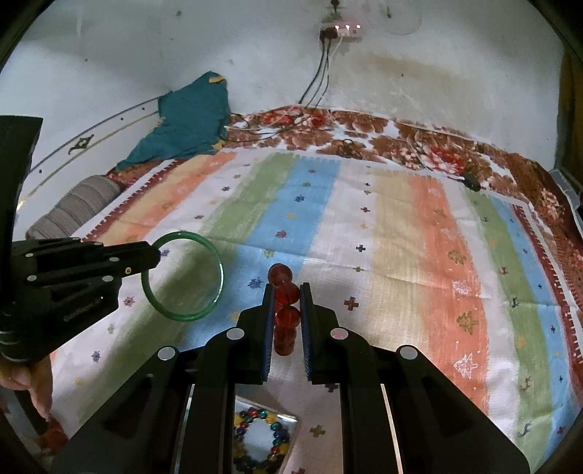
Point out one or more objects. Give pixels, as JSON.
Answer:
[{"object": "red bead bracelet", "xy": [286, 295]}, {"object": "bangle", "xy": [219, 269]}, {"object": "multicoloured bead bracelet", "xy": [262, 438]}]

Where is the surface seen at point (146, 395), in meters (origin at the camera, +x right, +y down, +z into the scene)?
(-0.043, 0.047, 0.044)

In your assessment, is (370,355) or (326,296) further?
(326,296)

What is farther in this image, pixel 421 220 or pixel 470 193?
pixel 470 193

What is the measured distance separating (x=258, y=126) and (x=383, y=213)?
2.174 feet

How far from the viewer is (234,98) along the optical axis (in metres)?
0.920

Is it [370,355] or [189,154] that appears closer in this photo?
[370,355]

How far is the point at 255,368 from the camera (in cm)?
6.3

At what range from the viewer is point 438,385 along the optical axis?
45mm

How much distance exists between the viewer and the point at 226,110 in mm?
918

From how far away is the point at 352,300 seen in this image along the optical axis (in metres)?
0.290

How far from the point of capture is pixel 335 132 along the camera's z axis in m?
0.765

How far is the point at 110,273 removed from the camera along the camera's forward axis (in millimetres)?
99

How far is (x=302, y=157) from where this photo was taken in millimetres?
644

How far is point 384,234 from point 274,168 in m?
0.355

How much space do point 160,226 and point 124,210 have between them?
0.210m

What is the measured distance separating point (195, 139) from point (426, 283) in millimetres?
862

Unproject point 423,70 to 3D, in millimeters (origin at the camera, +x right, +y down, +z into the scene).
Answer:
(516, -653, 571)
